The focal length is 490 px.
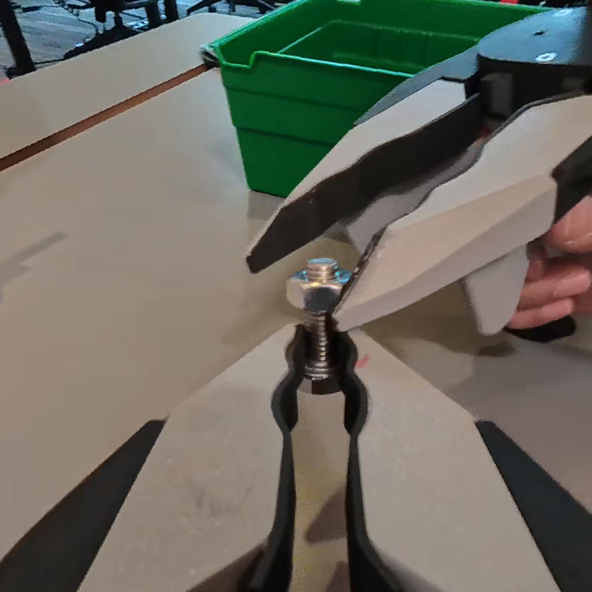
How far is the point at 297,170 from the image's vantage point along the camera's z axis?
0.38 m

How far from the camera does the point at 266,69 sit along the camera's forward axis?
0.34 m

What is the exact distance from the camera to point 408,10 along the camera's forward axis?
18.77 inches

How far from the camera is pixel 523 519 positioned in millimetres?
68

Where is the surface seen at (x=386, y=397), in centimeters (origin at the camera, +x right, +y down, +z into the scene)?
(1.9, 2.2, 9.8)

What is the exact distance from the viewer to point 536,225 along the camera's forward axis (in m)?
0.13

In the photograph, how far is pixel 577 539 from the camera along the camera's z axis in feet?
0.21

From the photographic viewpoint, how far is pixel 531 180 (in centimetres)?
12.6

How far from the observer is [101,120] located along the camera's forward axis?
1.761 ft

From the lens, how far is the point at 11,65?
10.926ft

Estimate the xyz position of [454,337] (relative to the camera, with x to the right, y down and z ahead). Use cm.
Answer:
(9.4, 2.7, 27.8)
